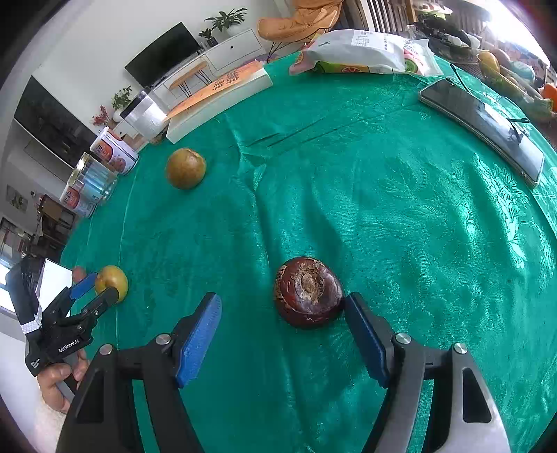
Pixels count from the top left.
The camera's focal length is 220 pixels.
<question>Which would a vertical shutter slit moving right-to-left across the frame expose last, the dark brown round fruit at [308, 291] or the brownish-green fruit at [186, 167]?
[A] the brownish-green fruit
[B] the dark brown round fruit</question>
<answer>A</answer>
<question>Pushing the brownish-green fruit at [186, 167] in a straight line until it touches the dark brown round fruit at [308, 291]: which way does the brownish-green fruit at [186, 167] travel in the camera's view, right or left?
[A] right
[B] left</question>
<answer>A</answer>
<question>Suppose a laser rangefinder on the camera measures both. Which reflection returns sooner, the brownish-green fruit at [186, 167] or the dark brown round fruit at [308, 291]?
[A] the brownish-green fruit
[B] the dark brown round fruit</question>
<answer>B</answer>
<question>If this photo were flipped upside down, would the brownish-green fruit at [186, 167] appear above the dark brown round fruit at [308, 291]?
[A] no
[B] yes</question>
<answer>A</answer>
<question>Taking image rows numbered from the top, is the row of the brownish-green fruit at [186, 167] minus the row of the dark brown round fruit at [308, 291] positive or negative?
[A] negative
[B] positive</question>
<answer>A</answer>
<question>Which of the brownish-green fruit at [186, 167] or the dark brown round fruit at [308, 291] could a straight wire from the camera reach only using the longer length?
[A] the dark brown round fruit
[B] the brownish-green fruit</question>
<answer>B</answer>
